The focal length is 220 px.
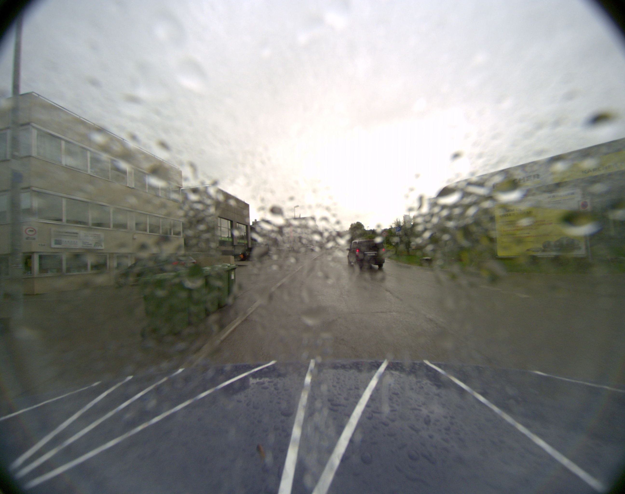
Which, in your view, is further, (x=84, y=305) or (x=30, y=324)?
(x=84, y=305)

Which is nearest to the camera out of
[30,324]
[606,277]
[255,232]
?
[30,324]

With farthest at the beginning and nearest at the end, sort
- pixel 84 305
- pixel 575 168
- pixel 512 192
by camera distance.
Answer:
pixel 512 192, pixel 575 168, pixel 84 305

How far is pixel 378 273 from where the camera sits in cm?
1203

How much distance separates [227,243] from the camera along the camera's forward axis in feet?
94.4

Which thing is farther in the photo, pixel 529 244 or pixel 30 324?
pixel 529 244

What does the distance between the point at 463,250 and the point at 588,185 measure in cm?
1044

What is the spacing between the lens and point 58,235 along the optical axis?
38.6ft

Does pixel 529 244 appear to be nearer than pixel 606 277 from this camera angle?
No

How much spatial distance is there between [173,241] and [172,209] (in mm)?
2893

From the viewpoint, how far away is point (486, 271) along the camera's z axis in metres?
11.6

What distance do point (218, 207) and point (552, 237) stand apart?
95.9 ft

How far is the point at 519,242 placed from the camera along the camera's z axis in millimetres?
13424

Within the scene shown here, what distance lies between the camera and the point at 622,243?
56.3ft

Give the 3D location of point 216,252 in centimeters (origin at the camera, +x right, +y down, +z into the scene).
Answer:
(-1146, 36, 2580)

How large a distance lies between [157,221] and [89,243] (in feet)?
26.8

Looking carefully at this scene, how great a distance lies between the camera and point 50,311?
22.0 ft

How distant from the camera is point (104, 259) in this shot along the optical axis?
1426 centimetres

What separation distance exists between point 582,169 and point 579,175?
48 cm

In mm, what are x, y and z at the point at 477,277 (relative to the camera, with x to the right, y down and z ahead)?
(7378, 1287, 9886)

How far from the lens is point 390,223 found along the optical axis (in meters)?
25.5

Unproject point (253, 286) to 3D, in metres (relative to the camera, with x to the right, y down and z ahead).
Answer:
(-2.55, 1.58, 9.27)

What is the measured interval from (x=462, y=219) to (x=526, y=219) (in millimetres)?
13137
